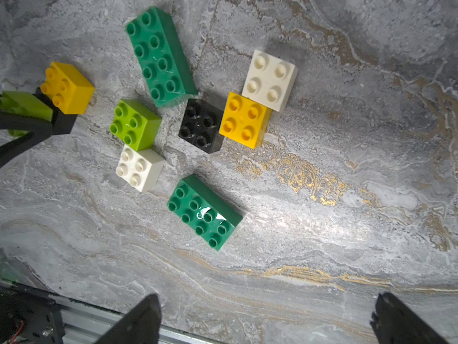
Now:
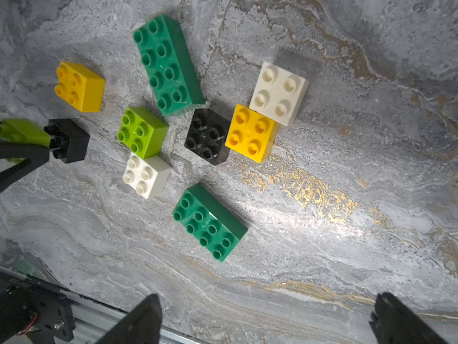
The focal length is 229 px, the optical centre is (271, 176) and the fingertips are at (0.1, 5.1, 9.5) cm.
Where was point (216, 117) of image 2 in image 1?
[209, 107]
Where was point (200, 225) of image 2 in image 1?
[195, 214]
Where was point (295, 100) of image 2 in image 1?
[286, 85]
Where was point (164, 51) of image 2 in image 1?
[157, 43]
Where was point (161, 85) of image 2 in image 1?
[154, 76]
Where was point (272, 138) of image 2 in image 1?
[264, 125]
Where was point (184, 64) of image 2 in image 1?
[177, 55]
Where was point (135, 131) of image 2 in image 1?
[128, 122]
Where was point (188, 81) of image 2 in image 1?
[181, 72]
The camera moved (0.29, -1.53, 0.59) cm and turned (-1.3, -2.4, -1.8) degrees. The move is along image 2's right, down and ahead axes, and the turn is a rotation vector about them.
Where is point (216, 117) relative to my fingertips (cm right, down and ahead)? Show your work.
In image 1: (209, 107)
Lens distortion: small
With the camera's turn undone = (209, 107) rotated by (1.3, 2.4, 1.8) degrees = (221, 100)
Shift in y = 100 - 117 = -17 px
Pixels from centre = 100 - 176 = -76 px
Depth = (focal length * move down - pixels from centre * move ahead) / shift = (229 * (-1.53) - (-76) * 0.59) / (-17) = (-350.37 - (-44.84)) / (-17) = -305.53 / (-17) = 18.0 cm
Right of the camera: about -4.3 cm
Down from the camera: about -4.3 cm
From the fingertips = (right, down, depth) - fingertips = (-4.3, -4.3, 18.0) - (0.1, 5.1, 9.5) = (-4.4, -9.4, 8.5) cm
Between the fingers? no
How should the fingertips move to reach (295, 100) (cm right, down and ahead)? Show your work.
In image 1: (286, 85)
Lens distortion: small, but non-square pixels can throw off triangulation
Depth by eye: about 15.7 cm
Right of the camera: about 1.6 cm
Down from the camera: about -4.9 cm
From the fingertips = (right, down, depth) - fingertips = (1.6, -4.9, 15.7) - (0.1, 5.1, 9.5) = (1.5, -10.0, 6.2) cm
Between the fingers? no
